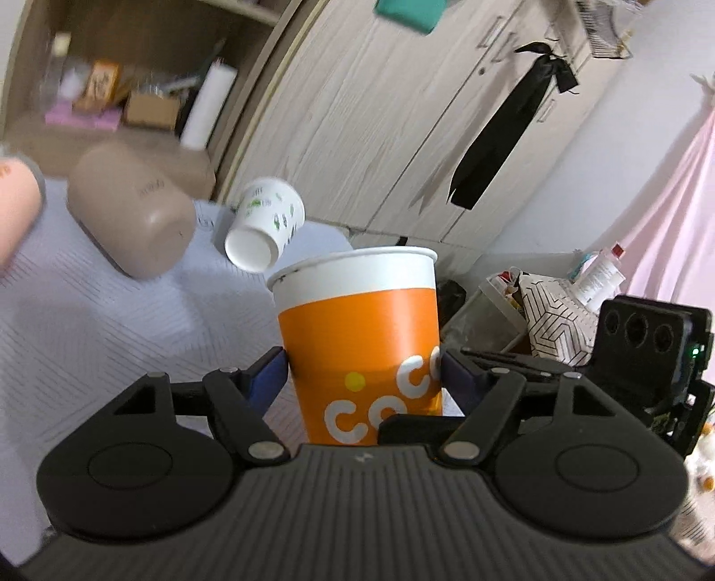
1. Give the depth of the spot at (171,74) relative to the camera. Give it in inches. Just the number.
23.5
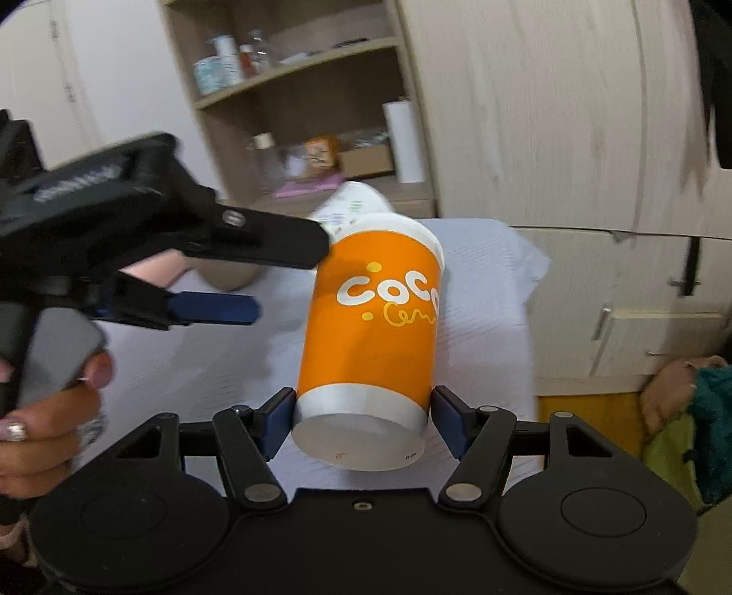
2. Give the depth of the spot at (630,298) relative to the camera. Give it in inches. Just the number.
22.5
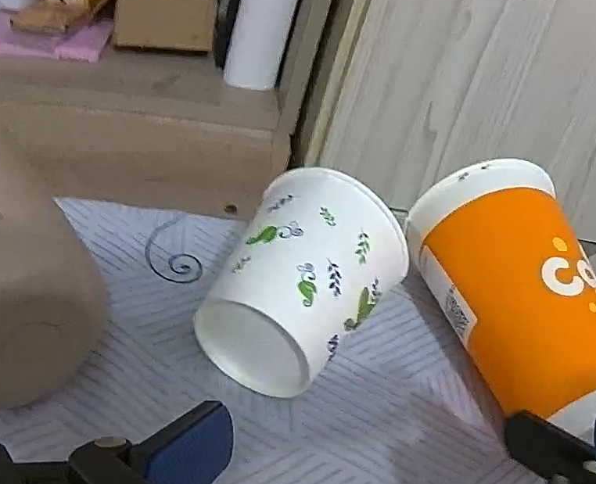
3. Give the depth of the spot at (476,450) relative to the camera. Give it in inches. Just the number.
9.1
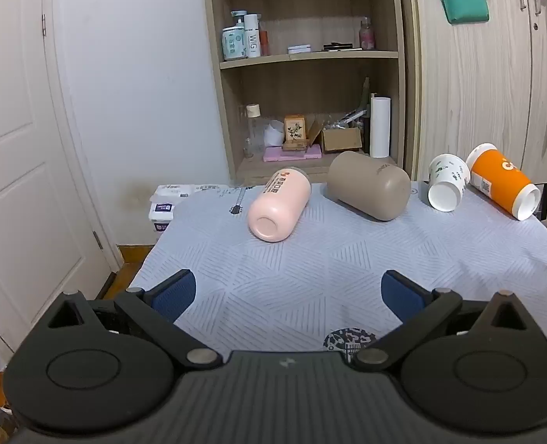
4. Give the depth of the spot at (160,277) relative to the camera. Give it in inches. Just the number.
12.7
